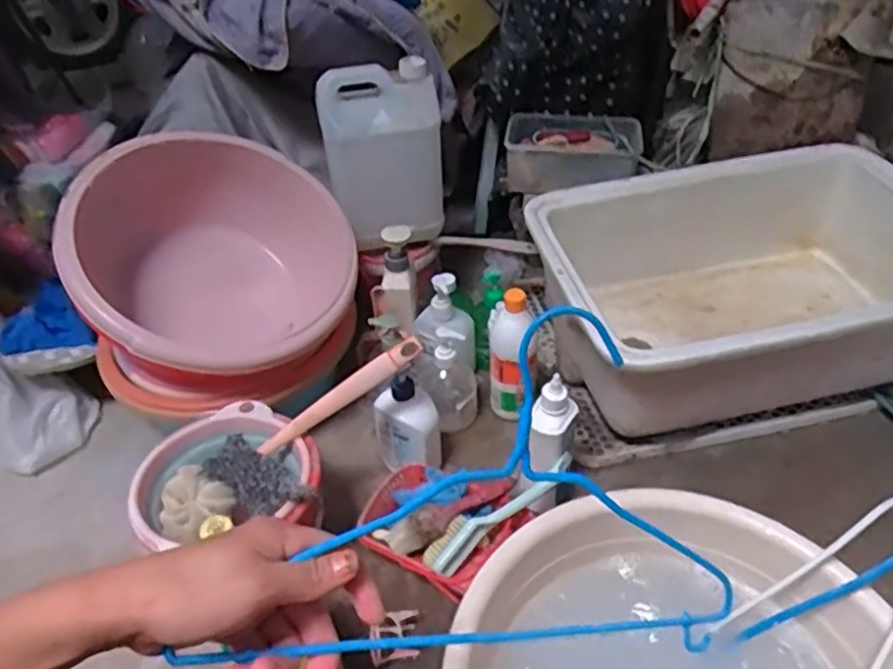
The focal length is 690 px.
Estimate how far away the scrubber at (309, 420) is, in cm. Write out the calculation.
Edges: (201, 528), (409, 336)
Actual size ≈ 32.3 cm
Size in pixels = √((409 − 201)² + (528 − 336)²) = 283 px
Depth = focal length × actual size / size in pixels = 690 × 32.3 / 283 = 78.8 cm
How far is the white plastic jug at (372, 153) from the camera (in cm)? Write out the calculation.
Edges: (350, 66), (381, 248)
Actual size ≈ 27.7 cm
Size in pixels = √((381 − 350)² + (248 − 66)²) = 185 px
Depth = focal length × actual size / size in pixels = 690 × 27.7 / 185 = 103.3 cm
